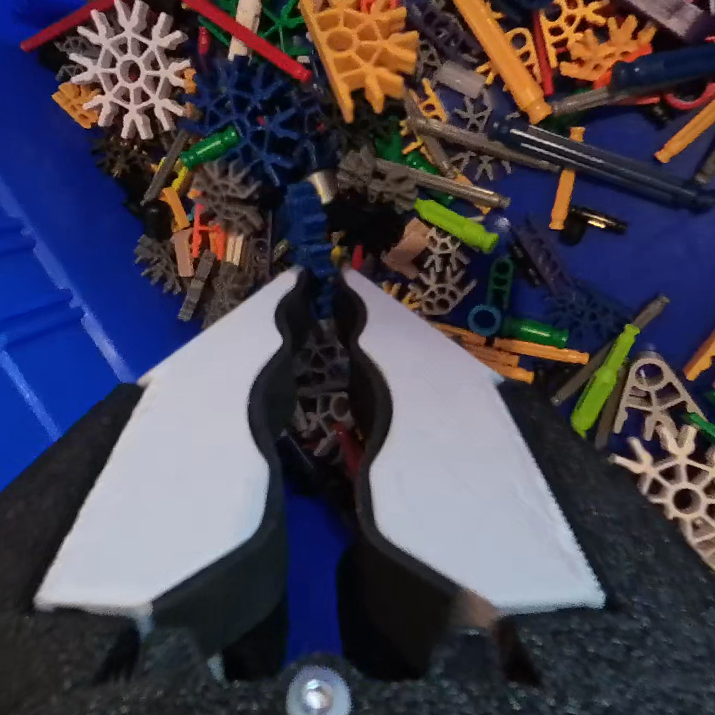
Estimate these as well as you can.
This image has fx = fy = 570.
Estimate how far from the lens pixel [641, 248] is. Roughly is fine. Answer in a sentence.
From the viewpoint of this photo, pixel [641, 248] is 15 centimeters away.
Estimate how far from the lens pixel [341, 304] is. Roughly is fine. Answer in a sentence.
From the viewpoint of this photo, pixel [341, 304] is 13 centimeters away.
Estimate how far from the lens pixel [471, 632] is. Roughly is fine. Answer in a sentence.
From the viewpoint of this photo, pixel [471, 632] is 6 centimeters away.
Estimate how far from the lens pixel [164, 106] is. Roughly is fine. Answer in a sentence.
From the viewpoint of this photo, pixel [164, 106] is 17 centimeters away.
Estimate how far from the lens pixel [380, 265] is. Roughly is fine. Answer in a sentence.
From the viewpoint of this photo, pixel [380, 265] is 17 centimeters away.
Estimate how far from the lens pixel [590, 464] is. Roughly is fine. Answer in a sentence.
From the viewpoint of this photo, pixel [590, 464] is 8 centimeters away.
